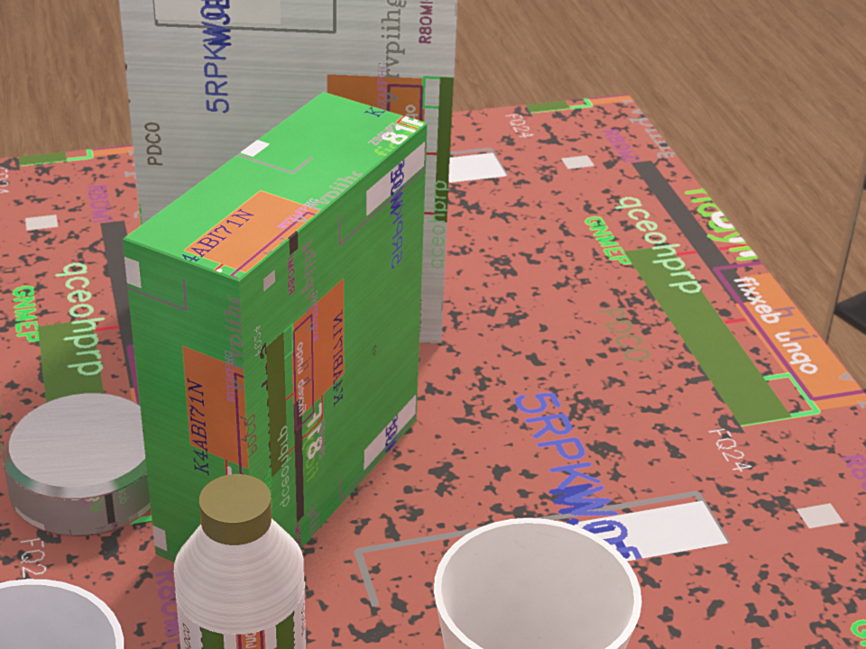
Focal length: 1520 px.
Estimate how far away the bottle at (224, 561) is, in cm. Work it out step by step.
Actual span ≈ 5.5 cm
Edges: (175, 561), (302, 561)
Apparent span = 302 - 175 = 127 px
Distance = focal length * actual span / apparent span = 1520 * 5.5 / 127 = 65.8 cm
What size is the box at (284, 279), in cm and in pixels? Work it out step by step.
Actual span ≈ 21.4 cm
Edges: (269, 132), (311, 536)
Apparent span = sqrt((311 - 269)^2 + (536 - 132)^2) = 406 px
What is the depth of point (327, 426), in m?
0.779
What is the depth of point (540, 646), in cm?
73.2
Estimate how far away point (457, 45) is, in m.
3.262
